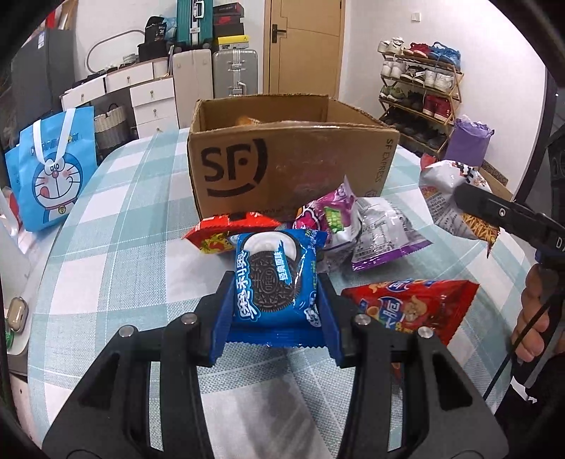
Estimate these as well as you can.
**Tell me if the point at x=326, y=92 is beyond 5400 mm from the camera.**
no

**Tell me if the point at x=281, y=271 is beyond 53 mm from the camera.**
yes

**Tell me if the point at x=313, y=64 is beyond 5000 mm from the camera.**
no

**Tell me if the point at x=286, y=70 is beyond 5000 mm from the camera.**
no

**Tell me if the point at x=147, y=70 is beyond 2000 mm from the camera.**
no

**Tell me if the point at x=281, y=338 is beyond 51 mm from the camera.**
yes

